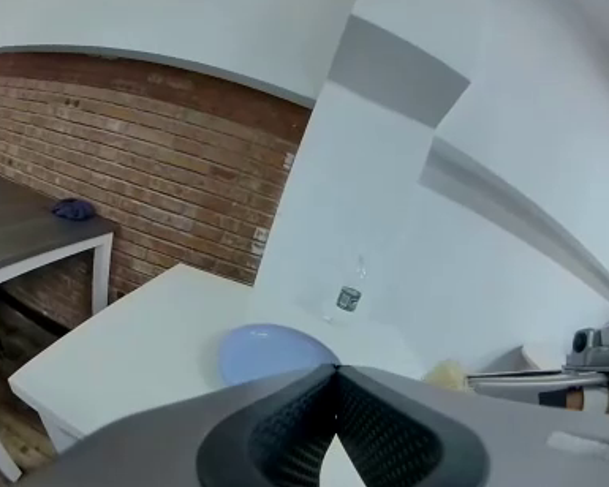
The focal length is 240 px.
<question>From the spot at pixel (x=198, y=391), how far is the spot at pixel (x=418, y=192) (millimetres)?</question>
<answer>1026</answer>
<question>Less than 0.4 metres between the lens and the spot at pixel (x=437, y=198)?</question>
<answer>no</answer>
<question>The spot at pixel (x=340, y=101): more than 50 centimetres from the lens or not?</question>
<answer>yes</answer>
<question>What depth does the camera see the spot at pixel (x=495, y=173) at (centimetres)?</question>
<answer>79.0</answer>
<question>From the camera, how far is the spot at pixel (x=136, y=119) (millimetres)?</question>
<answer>851</answer>
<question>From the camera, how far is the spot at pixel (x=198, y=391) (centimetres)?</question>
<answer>32.6</answer>
